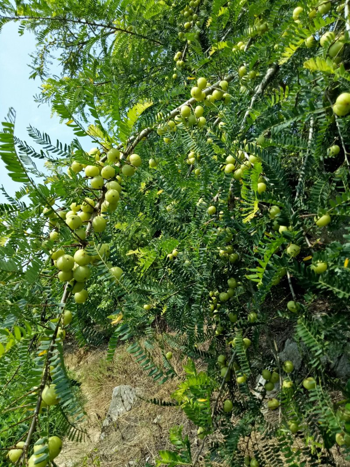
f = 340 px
Can you tell whether the twig at (x=306, y=160) is broader than 0.02 m? No
Which sits further from the lens, the twig at (x=306, y=160) or the gray rock at (x=120, y=402)? The gray rock
distance the gray rock at (x=120, y=402) and the twig at (x=306, y=160) 2.03 m
